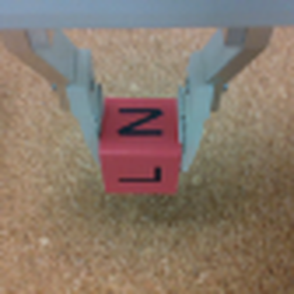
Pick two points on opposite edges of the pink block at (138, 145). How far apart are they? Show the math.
Physical size ≈ 3.5 cm
Endpoints: (99, 145), (180, 145)
Size in the image = 180 - 99 = 81 px
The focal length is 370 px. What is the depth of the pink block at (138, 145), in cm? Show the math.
Distance = focal length * physical size / size in the image = 370 * 3.5 / 81 = 16.0 cm
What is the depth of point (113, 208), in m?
0.232
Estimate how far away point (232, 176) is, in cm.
23.5
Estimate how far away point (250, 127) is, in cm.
25.6
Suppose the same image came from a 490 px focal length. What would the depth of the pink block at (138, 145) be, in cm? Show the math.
Distance = focal length * physical size / size in the image = 490 * 3.5 / 81 = 21.2 cm
